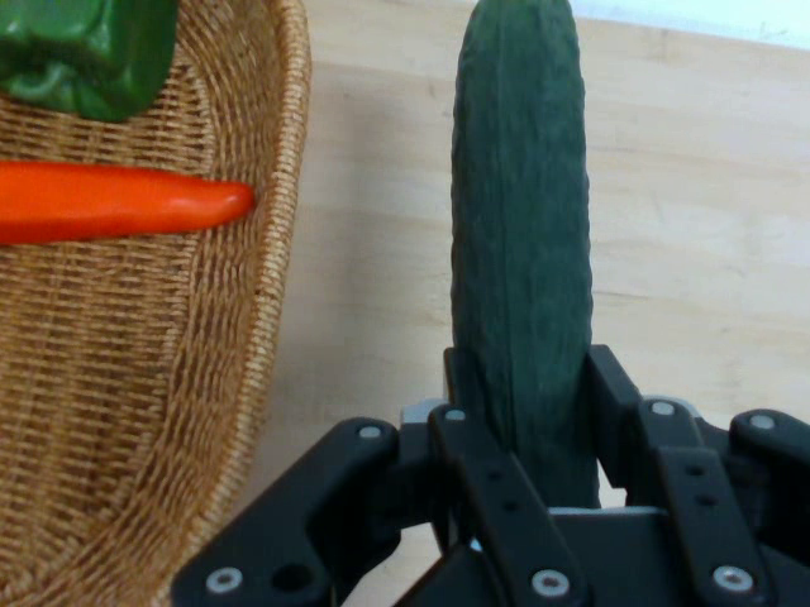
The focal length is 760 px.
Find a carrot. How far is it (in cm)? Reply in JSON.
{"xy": [122, 201], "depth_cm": 30.9}
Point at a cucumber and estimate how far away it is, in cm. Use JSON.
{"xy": [523, 240], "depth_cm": 18.0}
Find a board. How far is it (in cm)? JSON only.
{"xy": [685, 214], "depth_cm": 35.9}
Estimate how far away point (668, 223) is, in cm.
35.7
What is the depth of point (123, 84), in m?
0.310
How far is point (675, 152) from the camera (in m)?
0.368
